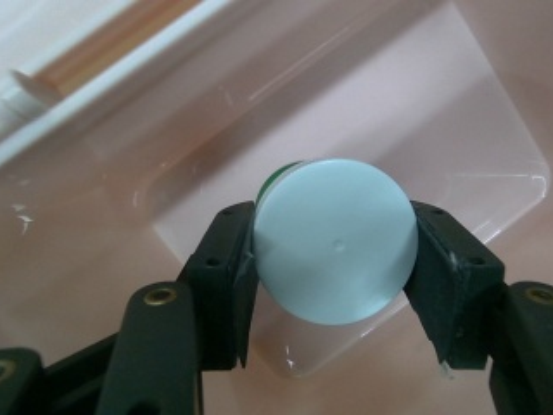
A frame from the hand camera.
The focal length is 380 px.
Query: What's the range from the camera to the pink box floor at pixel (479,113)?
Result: The pink box floor at pixel (479,113) sits about 20.6 centimetres away.
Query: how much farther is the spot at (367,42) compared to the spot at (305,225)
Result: Close to 10.8 centimetres.
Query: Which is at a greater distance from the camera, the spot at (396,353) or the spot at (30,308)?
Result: The spot at (396,353), it's more distant.
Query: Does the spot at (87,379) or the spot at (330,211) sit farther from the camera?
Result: Farther: the spot at (330,211)
